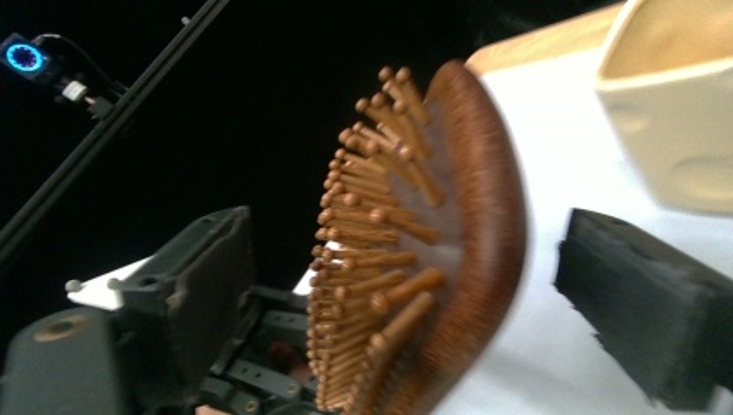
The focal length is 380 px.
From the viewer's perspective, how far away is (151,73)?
36.06 inches

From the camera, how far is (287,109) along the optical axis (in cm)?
113.5

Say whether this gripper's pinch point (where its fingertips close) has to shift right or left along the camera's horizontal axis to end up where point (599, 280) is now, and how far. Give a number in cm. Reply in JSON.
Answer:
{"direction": "right", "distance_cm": 4.1}

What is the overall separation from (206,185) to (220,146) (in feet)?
0.388

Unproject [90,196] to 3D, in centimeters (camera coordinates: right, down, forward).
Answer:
(-66.5, -2.6, 90.2)

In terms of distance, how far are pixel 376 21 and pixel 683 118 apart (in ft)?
4.029

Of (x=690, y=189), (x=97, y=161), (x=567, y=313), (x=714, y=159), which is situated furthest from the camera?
(x=97, y=161)

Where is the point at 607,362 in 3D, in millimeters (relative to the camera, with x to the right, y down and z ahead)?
(134, 86, 207)

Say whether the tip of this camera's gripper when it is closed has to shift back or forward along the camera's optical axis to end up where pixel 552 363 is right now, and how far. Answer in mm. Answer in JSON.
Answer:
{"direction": "forward", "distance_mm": 114}

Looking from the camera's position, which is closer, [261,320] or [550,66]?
[261,320]

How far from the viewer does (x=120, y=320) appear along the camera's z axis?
0.203 feet

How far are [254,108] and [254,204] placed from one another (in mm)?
283

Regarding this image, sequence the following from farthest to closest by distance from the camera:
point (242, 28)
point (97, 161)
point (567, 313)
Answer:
1. point (242, 28)
2. point (97, 161)
3. point (567, 313)

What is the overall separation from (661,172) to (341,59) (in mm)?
1120

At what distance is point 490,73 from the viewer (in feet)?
1.623

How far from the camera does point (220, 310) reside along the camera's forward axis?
77mm

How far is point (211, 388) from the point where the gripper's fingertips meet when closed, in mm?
151

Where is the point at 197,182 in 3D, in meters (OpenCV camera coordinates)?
(-0.466, -0.068, 1.041)

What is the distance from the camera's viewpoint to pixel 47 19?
82.8 cm

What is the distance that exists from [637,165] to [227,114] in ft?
3.369

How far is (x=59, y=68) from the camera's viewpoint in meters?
0.847

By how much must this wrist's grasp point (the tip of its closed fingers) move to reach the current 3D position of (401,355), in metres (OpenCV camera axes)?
(-0.001, 0.026, -0.030)

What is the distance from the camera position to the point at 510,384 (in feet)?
0.774

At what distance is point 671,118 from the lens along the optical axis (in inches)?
6.66

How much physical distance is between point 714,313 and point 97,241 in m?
1.136

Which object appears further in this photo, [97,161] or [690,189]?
[97,161]

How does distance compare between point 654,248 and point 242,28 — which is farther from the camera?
point 242,28
